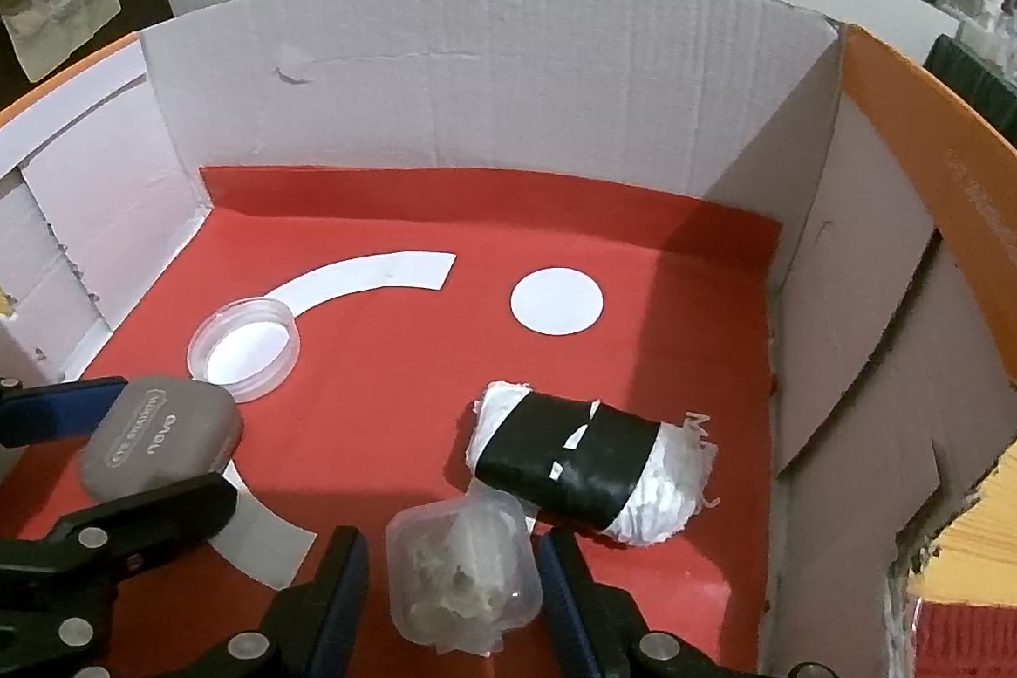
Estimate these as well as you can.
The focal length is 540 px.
* **required jaw opening for the circle at pixel (556, 299) (centimeters):** 3.3
* **the circle at pixel (556, 299) to the cardboard box at pixel (658, 95) straight line (centimeters):** 8.1
* **the circle at pixel (556, 299) or the cardboard box in front:** cardboard box
